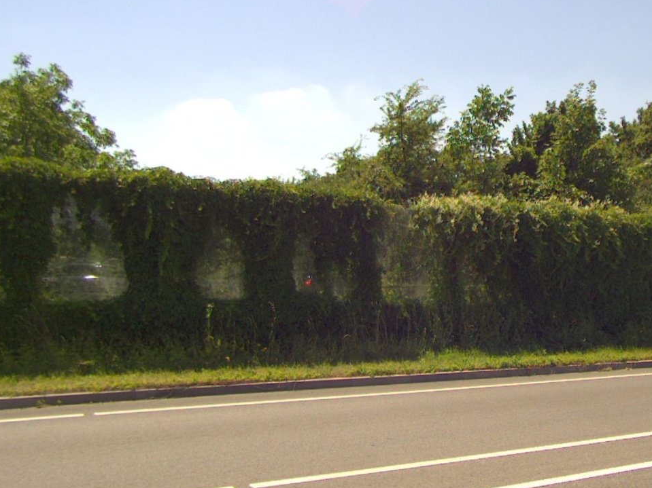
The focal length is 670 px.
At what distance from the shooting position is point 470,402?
26.4 ft

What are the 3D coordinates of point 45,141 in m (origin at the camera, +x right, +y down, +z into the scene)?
(-11.15, -3.92, 29.38)

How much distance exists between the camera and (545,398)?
326 inches

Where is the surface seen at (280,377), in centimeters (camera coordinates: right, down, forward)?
(-62, 182, 960)

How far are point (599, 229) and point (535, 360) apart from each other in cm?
545

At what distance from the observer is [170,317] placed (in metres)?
12.0

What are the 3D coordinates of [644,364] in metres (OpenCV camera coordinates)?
(5.96, 2.16, 11.77)

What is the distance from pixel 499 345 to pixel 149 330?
21.9 ft

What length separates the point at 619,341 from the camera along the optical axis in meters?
14.7

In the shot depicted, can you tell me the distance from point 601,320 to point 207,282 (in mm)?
9339

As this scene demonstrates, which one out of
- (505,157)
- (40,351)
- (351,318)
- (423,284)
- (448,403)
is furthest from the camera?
(505,157)

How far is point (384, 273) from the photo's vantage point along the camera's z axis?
45.8ft

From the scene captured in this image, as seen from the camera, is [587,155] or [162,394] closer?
[162,394]

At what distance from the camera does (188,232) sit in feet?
40.7

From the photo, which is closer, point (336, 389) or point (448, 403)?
point (448, 403)

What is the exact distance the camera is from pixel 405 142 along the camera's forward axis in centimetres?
2075

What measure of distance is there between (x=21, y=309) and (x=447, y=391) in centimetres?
694

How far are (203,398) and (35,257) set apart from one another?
4.65m

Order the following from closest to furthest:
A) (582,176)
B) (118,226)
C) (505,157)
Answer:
1. (118,226)
2. (582,176)
3. (505,157)

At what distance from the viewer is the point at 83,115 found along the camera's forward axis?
29.9 meters

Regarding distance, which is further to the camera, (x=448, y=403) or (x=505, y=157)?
(x=505, y=157)

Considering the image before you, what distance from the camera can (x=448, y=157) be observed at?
20954 mm

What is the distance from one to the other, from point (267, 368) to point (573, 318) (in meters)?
8.21
